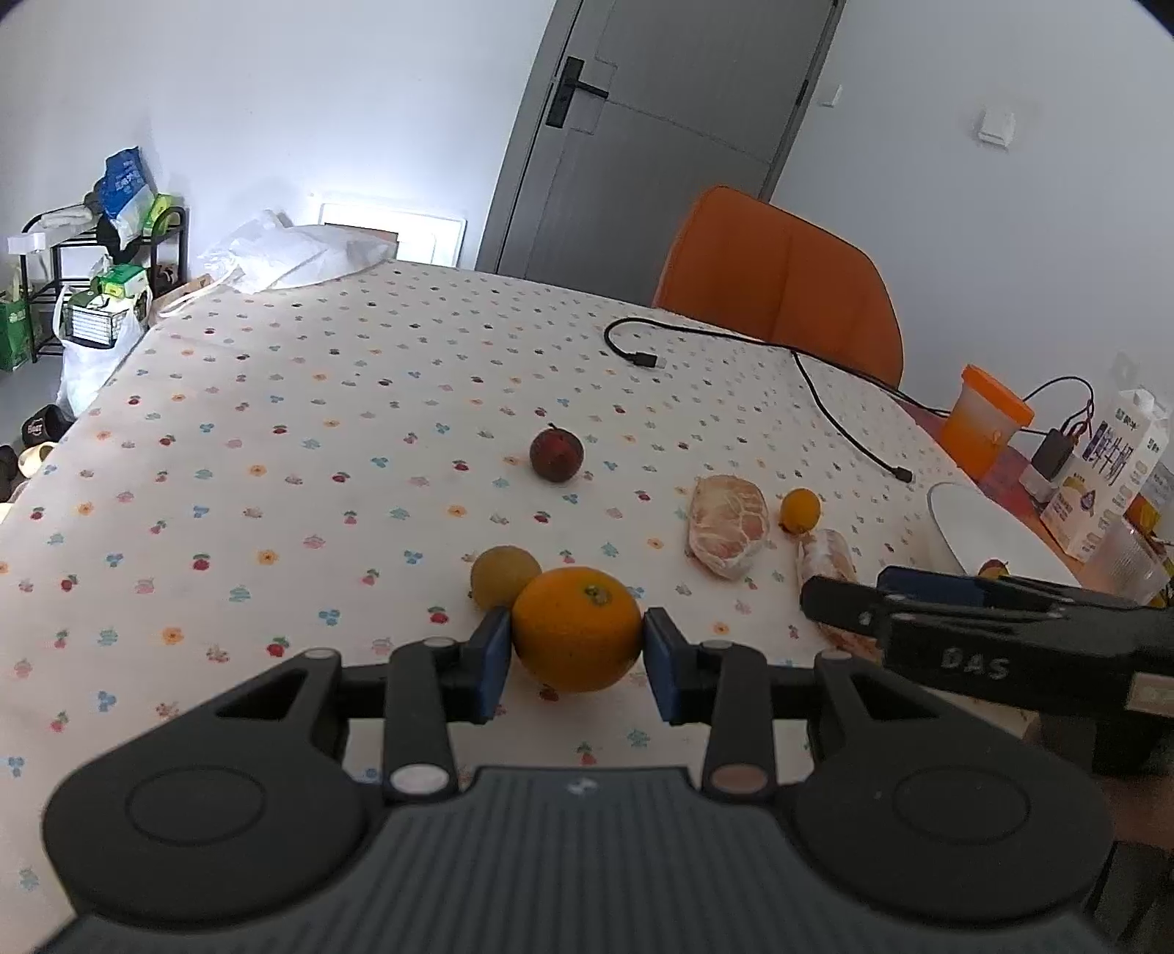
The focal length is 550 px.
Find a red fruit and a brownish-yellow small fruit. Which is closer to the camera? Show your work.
Red fruit: at (556, 452), depth ≈ 25.1 cm
Brownish-yellow small fruit: at (503, 571), depth ≈ 18.0 cm
Compare the depths: 18.0 < 25.1
Answer: brownish-yellow small fruit
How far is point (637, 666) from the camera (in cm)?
18.6
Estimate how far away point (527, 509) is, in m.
0.238
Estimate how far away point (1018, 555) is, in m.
0.329
